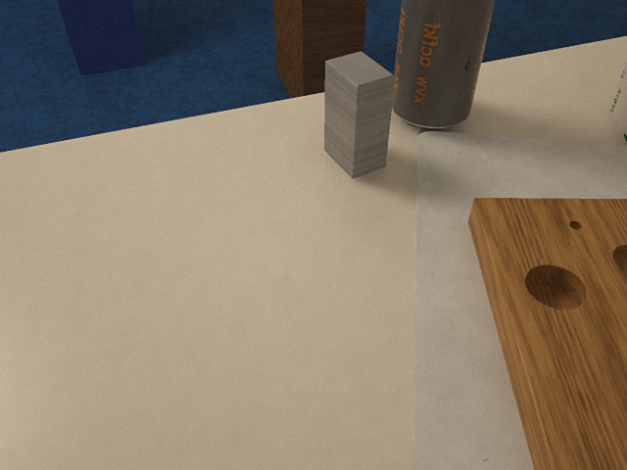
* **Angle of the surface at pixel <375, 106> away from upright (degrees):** 0
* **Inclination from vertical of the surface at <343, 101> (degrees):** 0
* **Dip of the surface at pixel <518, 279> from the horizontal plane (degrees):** 0
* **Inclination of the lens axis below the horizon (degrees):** 44
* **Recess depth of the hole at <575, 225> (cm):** 0.4
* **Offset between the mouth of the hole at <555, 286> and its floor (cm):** 1.4
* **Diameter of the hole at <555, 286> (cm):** 2.6
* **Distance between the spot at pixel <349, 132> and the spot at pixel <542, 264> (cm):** 12.4
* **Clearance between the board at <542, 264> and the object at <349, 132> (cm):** 6.4
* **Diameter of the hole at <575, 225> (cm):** 0.6
